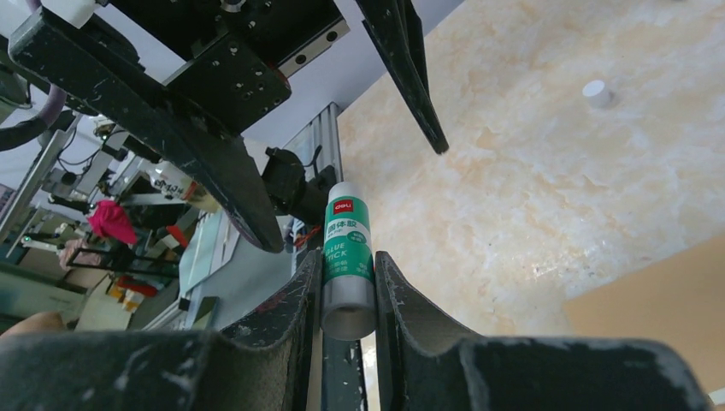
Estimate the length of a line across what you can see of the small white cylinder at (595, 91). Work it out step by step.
Real size: about 2.9 cm
Opposite edges: (589, 82), (606, 105)
Apparent size = sqrt((606 - 589)^2 + (105 - 82)^2) = 29 px
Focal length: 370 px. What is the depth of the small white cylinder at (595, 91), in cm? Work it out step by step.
Distance from the camera = focal length * real size / apparent size = 370 * 2.9 / 29 = 37.0 cm
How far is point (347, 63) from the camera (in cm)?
77.4
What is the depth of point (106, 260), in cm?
289.8
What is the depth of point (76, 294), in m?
4.369
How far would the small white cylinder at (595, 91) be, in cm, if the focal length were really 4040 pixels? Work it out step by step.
Distance from the camera = focal length * real size / apparent size = 4040 * 2.9 / 29 = 404.0 cm
